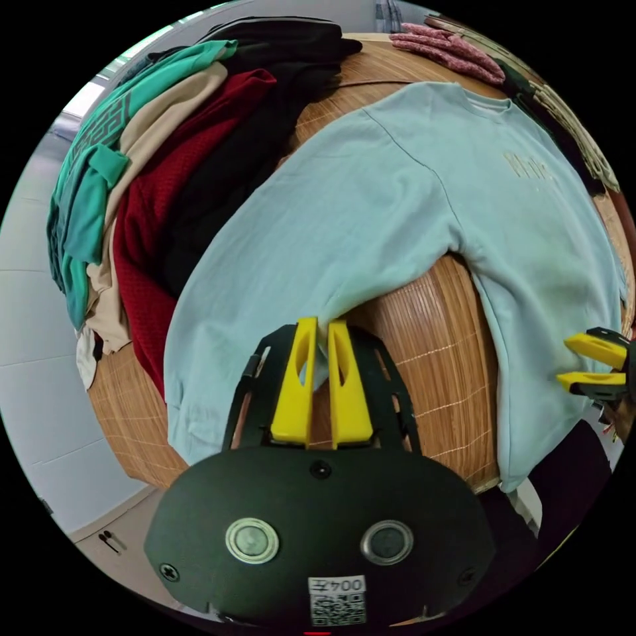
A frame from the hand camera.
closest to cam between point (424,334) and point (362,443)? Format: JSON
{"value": "point (362,443)"}

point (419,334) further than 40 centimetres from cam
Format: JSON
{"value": false}

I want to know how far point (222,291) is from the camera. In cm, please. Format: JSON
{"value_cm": 19.9}

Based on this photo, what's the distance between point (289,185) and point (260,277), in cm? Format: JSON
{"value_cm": 11.4}

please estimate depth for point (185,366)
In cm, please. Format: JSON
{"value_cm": 20.4}

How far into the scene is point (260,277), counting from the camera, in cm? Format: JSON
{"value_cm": 19.5}

